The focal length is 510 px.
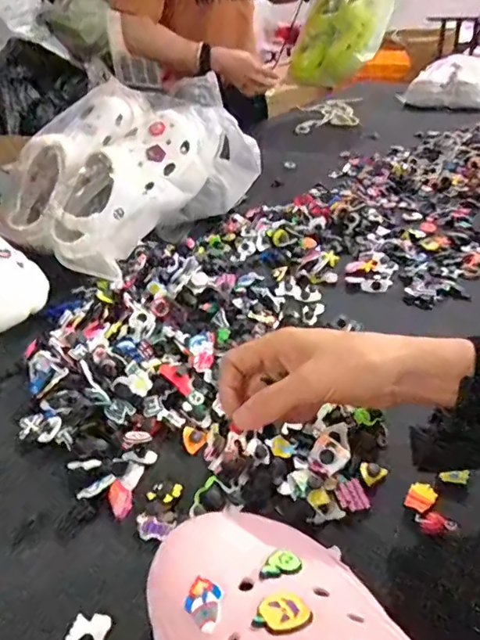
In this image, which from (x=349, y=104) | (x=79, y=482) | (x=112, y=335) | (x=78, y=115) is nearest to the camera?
(x=79, y=482)

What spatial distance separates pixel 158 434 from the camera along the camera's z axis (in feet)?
1.509

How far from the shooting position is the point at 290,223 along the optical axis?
2.532 feet

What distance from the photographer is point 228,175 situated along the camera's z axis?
2.523ft

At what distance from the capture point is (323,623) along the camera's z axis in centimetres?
23.7

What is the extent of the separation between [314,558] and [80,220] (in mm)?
517

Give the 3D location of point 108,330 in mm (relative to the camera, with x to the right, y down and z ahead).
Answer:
(-152, 12, 589)

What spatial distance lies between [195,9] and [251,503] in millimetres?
1085

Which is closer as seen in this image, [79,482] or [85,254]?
[79,482]

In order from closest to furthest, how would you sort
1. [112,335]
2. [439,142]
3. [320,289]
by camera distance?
[112,335] < [320,289] < [439,142]

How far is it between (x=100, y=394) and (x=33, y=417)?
0.067 meters

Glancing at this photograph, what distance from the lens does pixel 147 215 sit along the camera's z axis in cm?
69.0

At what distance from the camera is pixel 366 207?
799mm

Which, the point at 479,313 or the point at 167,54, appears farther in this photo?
the point at 167,54

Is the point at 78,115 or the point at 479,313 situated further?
the point at 78,115

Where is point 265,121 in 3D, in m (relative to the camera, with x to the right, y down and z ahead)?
(0.064, -0.499, 1.286)

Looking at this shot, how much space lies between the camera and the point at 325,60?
4.114ft

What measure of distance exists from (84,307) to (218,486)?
1.000 feet

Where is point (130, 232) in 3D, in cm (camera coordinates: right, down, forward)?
(-14.5, -11.6, 68.1)

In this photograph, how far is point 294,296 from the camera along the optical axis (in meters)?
0.644

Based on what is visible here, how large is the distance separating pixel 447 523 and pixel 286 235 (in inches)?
18.45

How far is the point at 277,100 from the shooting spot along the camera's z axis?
149.2 centimetres

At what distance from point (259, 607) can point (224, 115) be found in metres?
0.737
